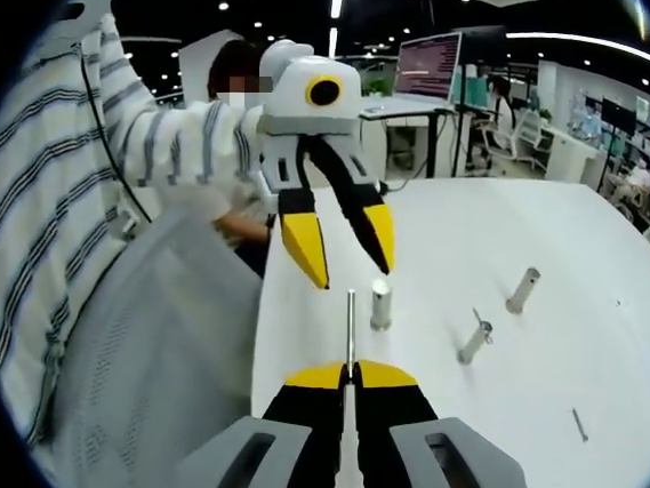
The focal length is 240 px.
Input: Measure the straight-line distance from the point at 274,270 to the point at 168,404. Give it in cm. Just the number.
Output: 23.8
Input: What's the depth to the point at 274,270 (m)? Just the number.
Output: 0.353
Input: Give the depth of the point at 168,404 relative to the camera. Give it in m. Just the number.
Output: 0.161
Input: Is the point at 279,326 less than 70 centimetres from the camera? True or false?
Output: true
